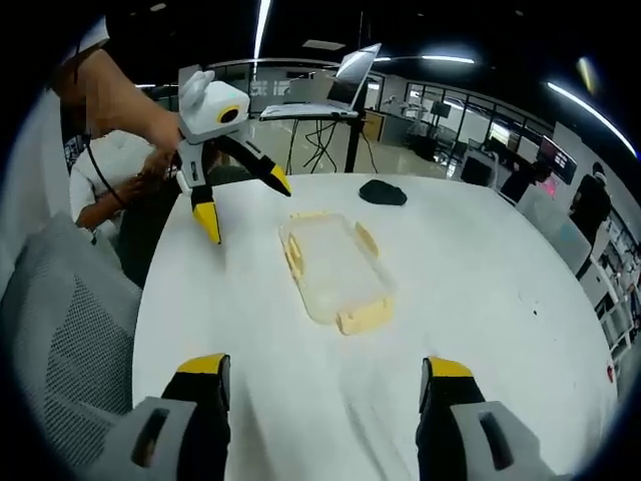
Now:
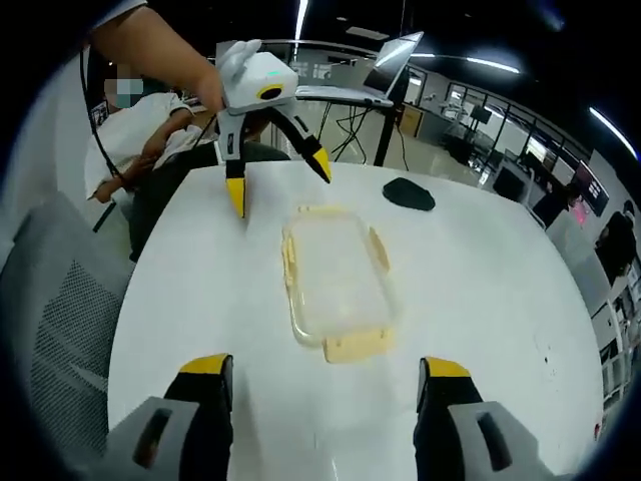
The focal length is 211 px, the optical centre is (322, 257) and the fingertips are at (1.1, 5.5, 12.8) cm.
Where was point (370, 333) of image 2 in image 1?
[375, 304]
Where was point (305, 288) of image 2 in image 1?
[311, 277]
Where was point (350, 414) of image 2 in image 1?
[367, 376]
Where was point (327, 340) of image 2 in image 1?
[340, 315]
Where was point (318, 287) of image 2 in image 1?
[322, 275]
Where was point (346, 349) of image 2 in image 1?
[357, 320]
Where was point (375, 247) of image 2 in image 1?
[363, 238]
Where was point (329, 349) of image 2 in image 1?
[343, 322]
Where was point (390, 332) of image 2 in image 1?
[390, 302]
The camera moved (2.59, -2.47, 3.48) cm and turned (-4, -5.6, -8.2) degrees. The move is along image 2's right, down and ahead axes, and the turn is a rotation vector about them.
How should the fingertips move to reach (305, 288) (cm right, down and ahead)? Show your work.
Same point in image 1: (311, 277)
Lens distortion: small
Without the rotation = (311, 277) rotated by (4, 5.6, 8.2) degrees = (330, 262)
Shift in y = 262 - 288 = -26 px
Pixels from centre = 262 - 257 = 5 px
Depth = (focal length × move down - pixels from centre × move ahead) / shift = (211 × (-2.47) - 5 × 3.48) / (-26) = (-521.17 - 17.4) / (-26) = -538.57 / (-26) = 20.7 cm
Right of the camera = (x - centre x) × depth / focal length = (305 - 322) × 20.7 / 211 = -1.7 cm
Down from the camera = (y - centre y) × depth / focal length = (288 - 257) × 20.7 / 211 = 3.0 cm
Offset = (right, down, depth) - fingertips = (-1.7, 3.0, 20.7) - (1.1, 5.5, 12.8) = (-2.8, -2.5, 7.9) cm
Is that point where the fingertips would close? no
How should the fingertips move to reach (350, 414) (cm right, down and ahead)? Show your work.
Same point in image 1: (367, 376)
Lens distortion: too large to triangulate
Depth by eye ≈ 13.8 cm
Right of the camera ≈ 2.3 cm
Down from the camera ≈ 12.9 cm
Offset = (right, down, depth) - fingertips = (2.3, 12.9, 13.8) - (1.1, 5.5, 12.8) = (1.2, 7.4, 1.0) cm
Is that point where the fingertips would close? no
